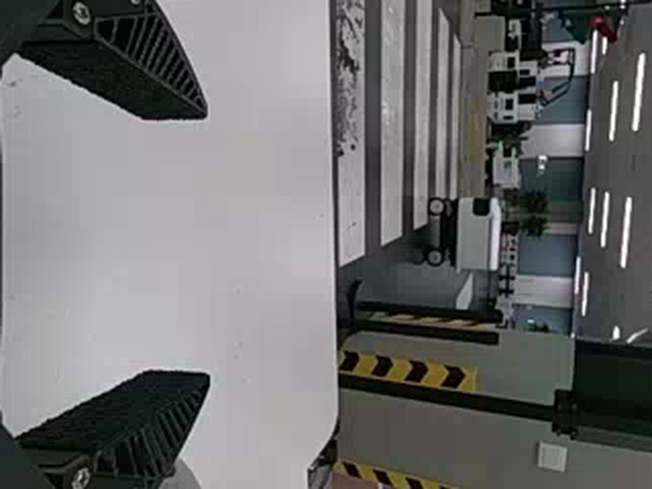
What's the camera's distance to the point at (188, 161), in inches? Its depth is about 14.1 inches.
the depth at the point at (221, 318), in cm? It's about 40.5 centimeters away.
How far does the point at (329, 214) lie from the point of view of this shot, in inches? 23.3 inches from the camera.
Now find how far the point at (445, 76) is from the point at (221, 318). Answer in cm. It's about 512.1 centimeters.
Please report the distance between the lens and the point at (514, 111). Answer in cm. 828.6 centimeters or so.
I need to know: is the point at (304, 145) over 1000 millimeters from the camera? No
